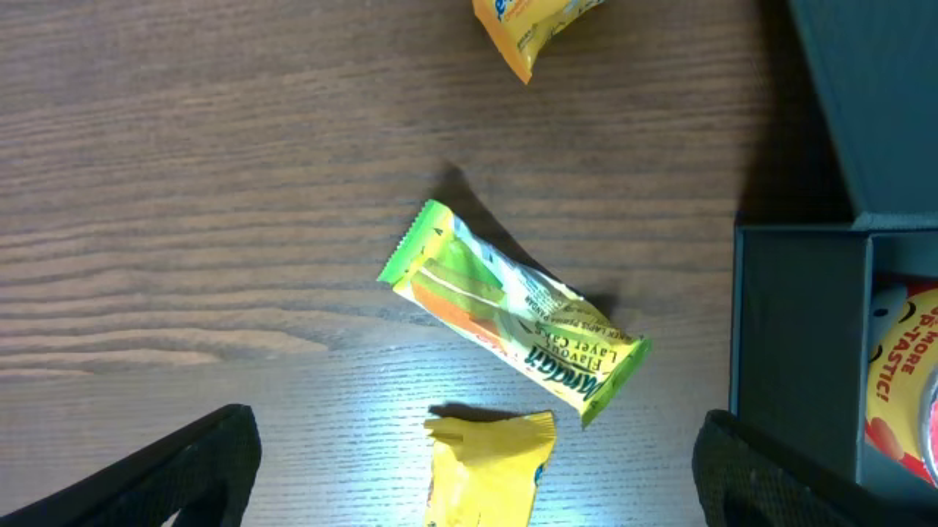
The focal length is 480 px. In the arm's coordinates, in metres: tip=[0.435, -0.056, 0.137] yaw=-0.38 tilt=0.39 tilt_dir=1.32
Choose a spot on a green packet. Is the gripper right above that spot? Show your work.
Green packet: pixel (503, 305)
Spot straight below the gripper: (485, 321)
Gap right in the image ≈ 0.009 m
Gap up in the image ≈ 0.006 m
Image right, in the arm's axes = (cos(yaw), sin(yaw)) = (cos(-0.38), sin(-0.38)) = (0.929, -0.371)
Image up, in the arm's axes = (-sin(yaw), cos(yaw)) = (0.371, 0.929)
Move = gap right × image right + gap up × image up = 0.009 × (0.929, -0.371) + 0.006 × (0.371, 0.929) = (0.011, 0.002) m
Goal = tip + move = (0.435, -0.056) + (0.011, 0.002) = (0.446, -0.054) m
Distance to move = √(0.011² + 0.002²) = 0.011 m
Lined up (within 0.02 m)? 0.011 < 0.02, so yes
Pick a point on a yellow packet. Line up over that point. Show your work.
Yellow packet: pixel (490, 454)
Spot straight below the gripper: (485, 321)
Gap right in the image ≈ 0.003 m
Gap up in the image ≈ -0.065 m
Image right, in the arm's axes = (cos(yaw), sin(yaw)) = (cos(-0.38), sin(-0.38)) = (0.929, -0.371)
Image up, in the arm's axes = (-sin(yaw), cos(yaw)) = (0.371, 0.929)
Move = gap right × image right + gap up × image up = 0.003 × (0.929, -0.371) + (-0.065) × (0.371, 0.929) = (-0.021, -0.061) m
Goal = tip + move = (0.435, -0.056) + (-0.021, -0.061) = (0.414, -0.117) m
Distance to move = √((-0.021)² + (-0.061)²) = 0.065 m
Lined up to begin with (within 0.02 m)? 0.065 ≥ 0.02, so no
